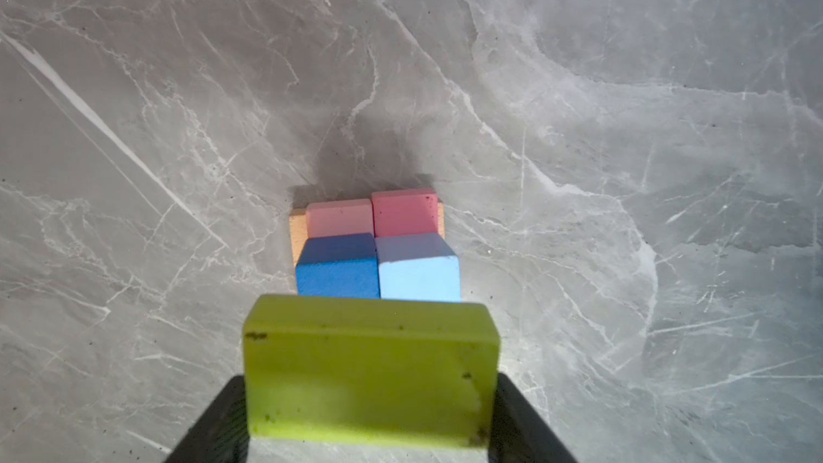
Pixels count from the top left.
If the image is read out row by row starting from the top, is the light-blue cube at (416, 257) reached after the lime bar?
no

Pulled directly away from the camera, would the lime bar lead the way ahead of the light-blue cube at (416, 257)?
no

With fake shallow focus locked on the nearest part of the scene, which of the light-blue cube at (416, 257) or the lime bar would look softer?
the light-blue cube

